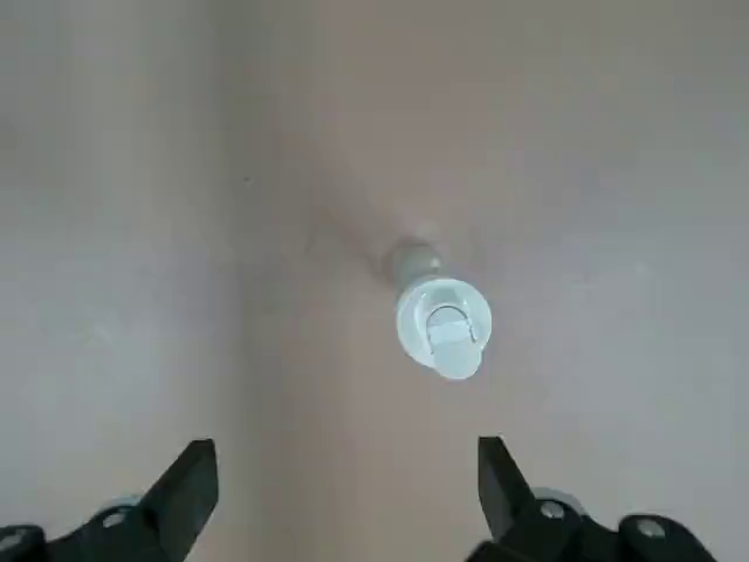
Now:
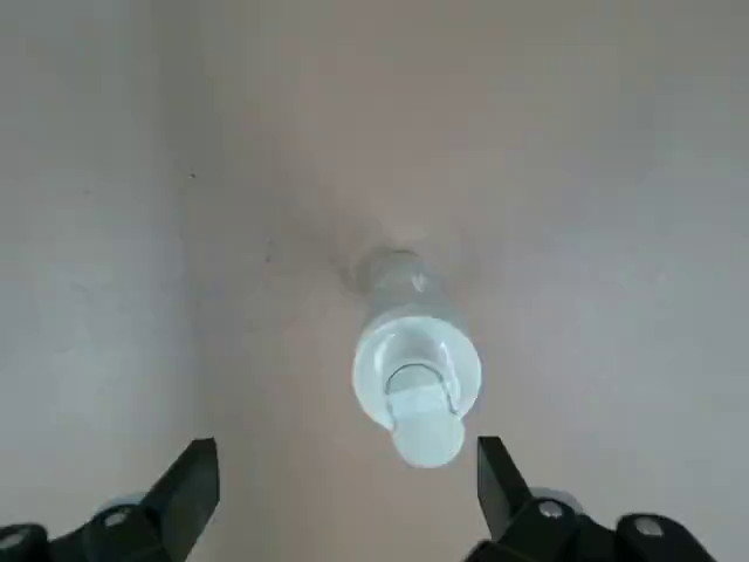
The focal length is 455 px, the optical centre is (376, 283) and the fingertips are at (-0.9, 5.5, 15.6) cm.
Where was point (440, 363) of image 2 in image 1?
[464, 308]
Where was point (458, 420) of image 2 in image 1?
[477, 349]
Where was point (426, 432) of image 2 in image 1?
[455, 355]
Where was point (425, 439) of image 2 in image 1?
[454, 360]
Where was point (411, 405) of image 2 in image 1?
[444, 335]
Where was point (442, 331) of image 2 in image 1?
[464, 289]
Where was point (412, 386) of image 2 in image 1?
[445, 322]
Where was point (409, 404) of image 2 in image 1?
[443, 334]
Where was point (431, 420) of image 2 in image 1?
[458, 347]
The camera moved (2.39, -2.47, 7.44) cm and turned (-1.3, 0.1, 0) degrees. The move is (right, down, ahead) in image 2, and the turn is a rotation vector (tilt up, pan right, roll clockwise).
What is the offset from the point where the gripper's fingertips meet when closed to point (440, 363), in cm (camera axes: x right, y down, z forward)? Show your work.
Match in image 1: (464, 308)
Lens distortion: small
Without the rotation = (464, 308) rotated by (1.3, -0.1, 0) degrees = (463, 298)
Disparity in y = 298 − 363 = -65 px
Pixels from centre = 298 − 283 = 15 px
Depth = (focal length × move down − pixels from centre × move ahead) ÷ disparity = (455 × (-2.47) − 15 × 7.44) ÷ (-65) = (-1123.85 − 111.6) ÷ (-65) = -1235.45 ÷ (-65) = 19.0 cm
Right of the camera = (x − centre x) × depth ÷ focal length = (440 − 376) × 19.0 ÷ 455 = 2.7 cm
Down from the camera = (y − centre y) × depth ÷ focal length = (363 − 283) × 19.0 ÷ 455 = 3.3 cm
From the fingertips = (right, down, depth) − fingertips = (2.7, 3.3, 19.0) − (-0.9, 5.5, 15.6) = (3.6, -2.2, 3.4) cm
Would the fingertips close on that exact spot? no
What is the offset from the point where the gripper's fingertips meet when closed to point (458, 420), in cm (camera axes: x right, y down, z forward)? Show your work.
Match in image 1: (477, 349)
Lens distortion: small
Without the rotation = (477, 349) rotated by (1.3, -0.1, 0) degrees = (476, 338)
Disparity in y = 338 − 420 = -82 px
Pixels from centre = 338 − 283 = 55 px
Depth = (focal length × move down − pixels from centre × move ahead) ÷ disparity = (455 × (-2.47) − 55 × 7.44) ÷ (-82) = (-1123.85 − 409.2) ÷ (-82) = -1533.05 ÷ (-82) = 18.7 cm
Right of the camera = (x − centre x) × depth ÷ focal length = (458 − 376) × 18.7 ÷ 455 = 3.4 cm
Down from the camera = (y − centre y) × depth ÷ focal length = (420 − 283) × 18.7 ÷ 455 = 5.6 cm
From the fingertips = (right, down, depth) − fingertips = (3.4, 5.6, 18.7) − (-0.9, 5.5, 15.6) = (4.3, 0.1, 3.1) cm
Would the fingertips close on that exact spot? no
